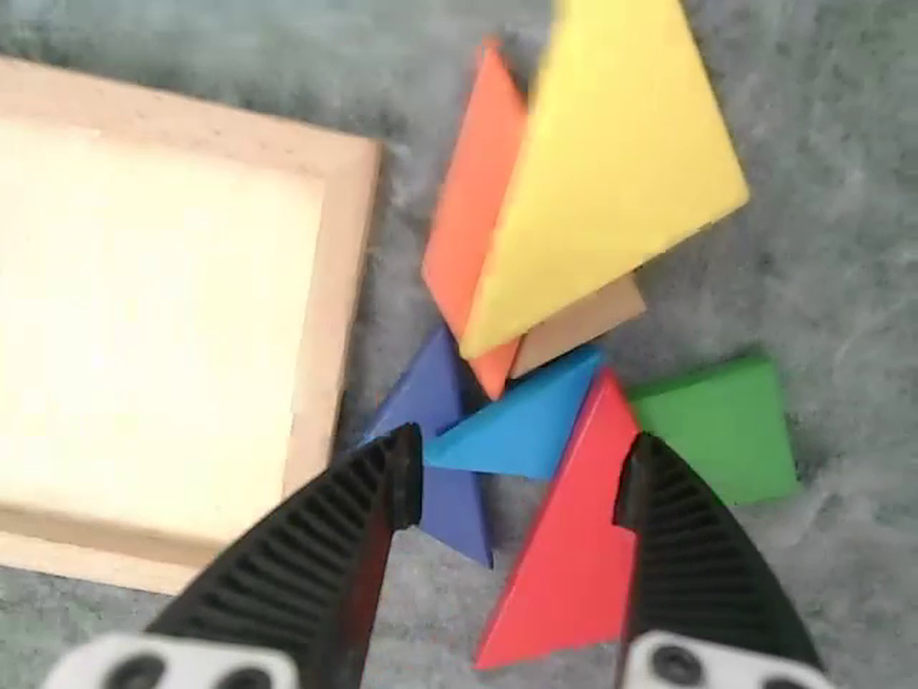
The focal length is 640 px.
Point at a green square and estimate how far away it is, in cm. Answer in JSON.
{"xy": [719, 415], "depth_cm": 15.3}
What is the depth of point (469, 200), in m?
0.134
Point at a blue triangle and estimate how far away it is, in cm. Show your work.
Pixel: (518, 437)
Edges: (505, 395), (553, 473)
Size in pixels = √((553 - 505)² + (473 - 395)²) = 92 px
Physical size ≈ 2.3 cm
Distance from the camera = focal length × physical size / size in pixels = 640 × 2.3 / 92 = 16.0 cm
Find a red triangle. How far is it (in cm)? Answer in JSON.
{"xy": [565, 592], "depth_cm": 16.7}
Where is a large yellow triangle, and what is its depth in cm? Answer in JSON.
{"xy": [626, 165], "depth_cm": 12.7}
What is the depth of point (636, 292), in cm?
14.3
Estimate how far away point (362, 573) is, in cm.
9.4
